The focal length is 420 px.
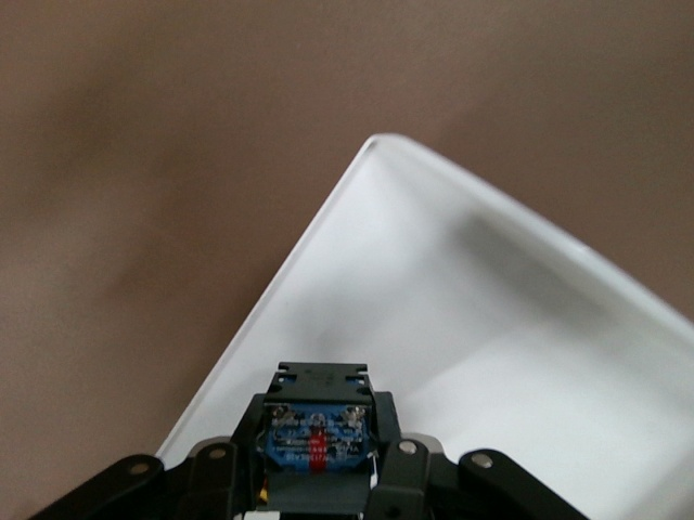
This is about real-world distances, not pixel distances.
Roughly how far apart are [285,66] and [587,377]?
0.868 feet

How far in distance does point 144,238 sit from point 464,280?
247 millimetres

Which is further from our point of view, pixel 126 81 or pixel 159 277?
pixel 159 277

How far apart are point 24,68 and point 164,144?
104mm

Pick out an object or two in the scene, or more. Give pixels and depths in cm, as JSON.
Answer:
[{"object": "white drawer floor", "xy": [488, 326], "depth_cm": 18.9}]

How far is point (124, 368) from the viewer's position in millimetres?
342

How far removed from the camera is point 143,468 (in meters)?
0.106

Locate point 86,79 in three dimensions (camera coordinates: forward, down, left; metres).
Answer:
(0.290, -0.127, 0.184)

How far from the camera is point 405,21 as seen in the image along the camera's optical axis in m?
0.288

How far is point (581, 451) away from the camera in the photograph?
0.201m

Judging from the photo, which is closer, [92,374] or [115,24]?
[115,24]

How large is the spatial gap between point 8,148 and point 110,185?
0.074m

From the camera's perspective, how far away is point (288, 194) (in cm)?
31.3

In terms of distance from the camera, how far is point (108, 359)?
0.340 m

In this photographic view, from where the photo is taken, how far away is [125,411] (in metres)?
0.351

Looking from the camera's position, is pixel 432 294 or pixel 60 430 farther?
pixel 60 430

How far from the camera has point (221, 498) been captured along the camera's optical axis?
0.089 m

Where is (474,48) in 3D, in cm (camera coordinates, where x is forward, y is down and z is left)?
(29.3, -15.1, -8.8)
